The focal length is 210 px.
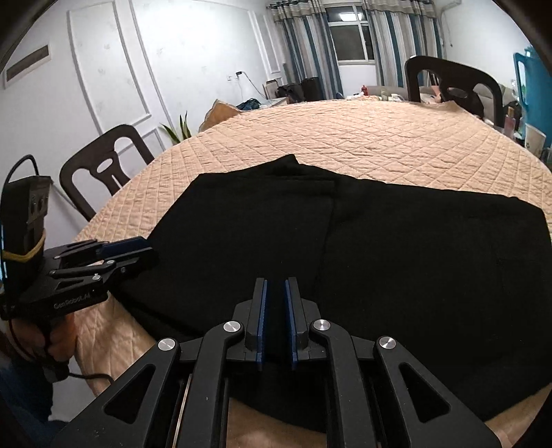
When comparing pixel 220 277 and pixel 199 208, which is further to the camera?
pixel 199 208

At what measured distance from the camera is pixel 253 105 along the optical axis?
2.15 metres

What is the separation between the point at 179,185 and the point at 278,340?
29.6 cm

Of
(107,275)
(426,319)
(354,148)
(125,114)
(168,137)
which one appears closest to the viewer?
(426,319)

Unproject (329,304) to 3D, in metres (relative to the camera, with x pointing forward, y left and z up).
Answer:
(0.115, -0.032, -0.042)

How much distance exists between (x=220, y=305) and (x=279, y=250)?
0.184 ft

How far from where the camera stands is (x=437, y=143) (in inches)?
9.81

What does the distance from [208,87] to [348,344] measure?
251.4 centimetres

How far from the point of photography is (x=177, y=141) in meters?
1.66

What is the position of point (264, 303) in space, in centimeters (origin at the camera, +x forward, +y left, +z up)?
(9.5, 0.5, -3.3)

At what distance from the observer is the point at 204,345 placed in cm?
6.5

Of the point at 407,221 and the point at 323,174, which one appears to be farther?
the point at 323,174

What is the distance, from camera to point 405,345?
0.277 ft

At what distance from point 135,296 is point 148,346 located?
48mm

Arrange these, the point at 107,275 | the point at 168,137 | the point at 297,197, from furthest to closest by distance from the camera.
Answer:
the point at 168,137
the point at 297,197
the point at 107,275

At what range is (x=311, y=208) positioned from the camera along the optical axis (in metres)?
0.18

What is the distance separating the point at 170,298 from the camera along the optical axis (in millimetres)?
141

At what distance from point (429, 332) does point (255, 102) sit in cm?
260.7

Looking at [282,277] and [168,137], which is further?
[168,137]

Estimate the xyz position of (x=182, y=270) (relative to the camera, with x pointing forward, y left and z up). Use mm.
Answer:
(161, 75, -32)

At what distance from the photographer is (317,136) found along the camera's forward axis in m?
0.33

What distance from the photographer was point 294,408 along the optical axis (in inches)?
3.09

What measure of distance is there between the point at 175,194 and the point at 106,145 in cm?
61.2
